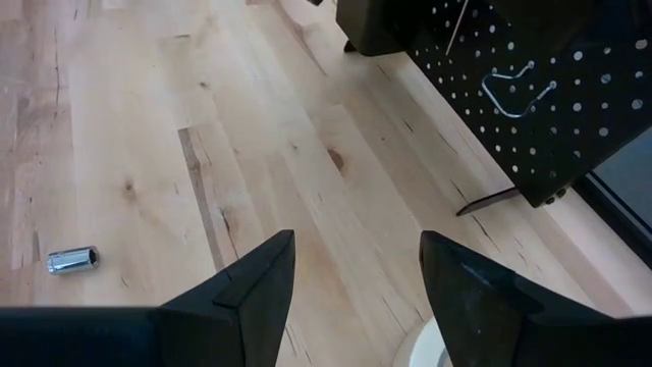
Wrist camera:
Should the hand be moved left or right to match up with the short silver cylinder?
left
Compute the up-down displacement of the short silver cylinder from the gripper's pointing axis in the gripper's frame. (in cm)
down by 7.7 cm
What is the projected distance from the fingertips to the short silver cylinder along the approach direction, in cm?
10.4 cm
